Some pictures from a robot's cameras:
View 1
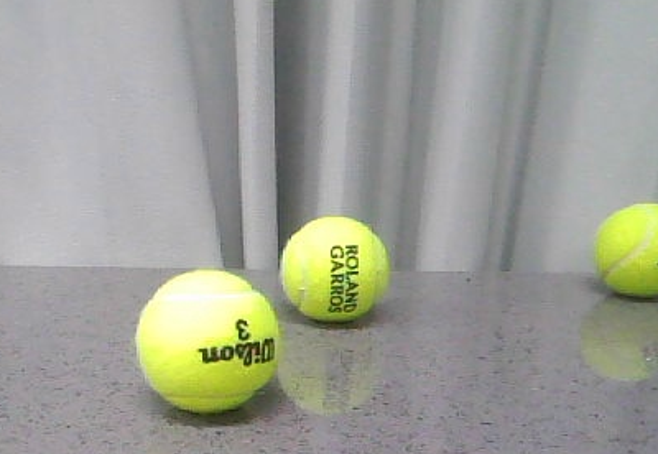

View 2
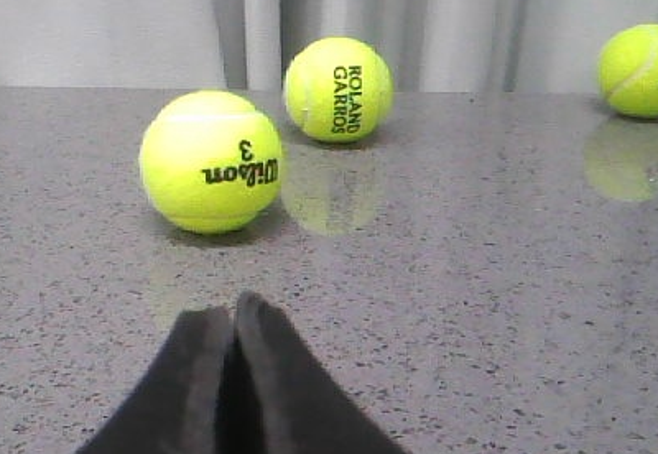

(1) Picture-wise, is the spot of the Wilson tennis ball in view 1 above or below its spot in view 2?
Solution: below
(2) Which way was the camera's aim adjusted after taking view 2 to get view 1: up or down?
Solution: up
